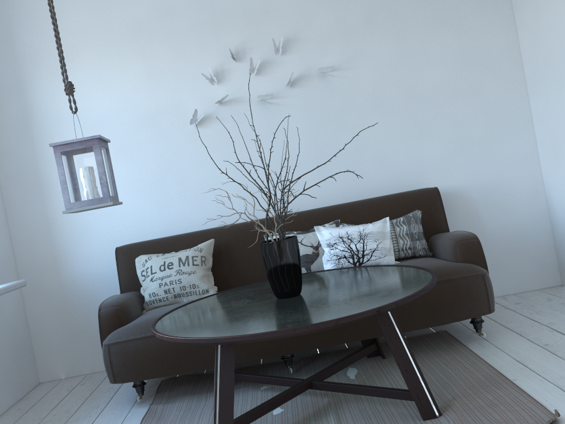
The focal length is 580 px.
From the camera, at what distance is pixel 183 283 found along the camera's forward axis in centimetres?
345

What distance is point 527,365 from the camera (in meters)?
2.68

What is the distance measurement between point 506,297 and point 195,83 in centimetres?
255

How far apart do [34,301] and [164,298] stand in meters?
1.11

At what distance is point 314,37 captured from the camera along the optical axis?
12.9 ft

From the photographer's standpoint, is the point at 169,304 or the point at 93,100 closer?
the point at 169,304

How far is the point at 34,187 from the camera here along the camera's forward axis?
154 inches

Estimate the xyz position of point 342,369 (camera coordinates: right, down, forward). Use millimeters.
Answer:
(293, 773, 2862)

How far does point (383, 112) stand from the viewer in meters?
3.97

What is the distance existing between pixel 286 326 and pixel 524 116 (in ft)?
8.92

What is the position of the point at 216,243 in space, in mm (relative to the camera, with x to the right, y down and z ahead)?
(-422, 203, 3705)

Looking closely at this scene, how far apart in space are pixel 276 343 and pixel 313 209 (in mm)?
1074

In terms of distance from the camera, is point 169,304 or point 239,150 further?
point 239,150

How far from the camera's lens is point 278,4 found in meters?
3.93

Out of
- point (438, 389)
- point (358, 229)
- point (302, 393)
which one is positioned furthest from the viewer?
point (358, 229)

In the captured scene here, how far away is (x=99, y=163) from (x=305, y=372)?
1540 millimetres

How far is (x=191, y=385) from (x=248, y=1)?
98.7 inches

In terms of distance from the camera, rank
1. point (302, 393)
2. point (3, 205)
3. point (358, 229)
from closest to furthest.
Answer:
point (302, 393) < point (358, 229) < point (3, 205)

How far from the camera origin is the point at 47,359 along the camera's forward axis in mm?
3951

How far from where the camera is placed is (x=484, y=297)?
3.07 m

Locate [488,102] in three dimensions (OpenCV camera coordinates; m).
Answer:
(1.40, -0.74, 3.99)

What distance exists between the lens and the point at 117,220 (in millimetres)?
3938
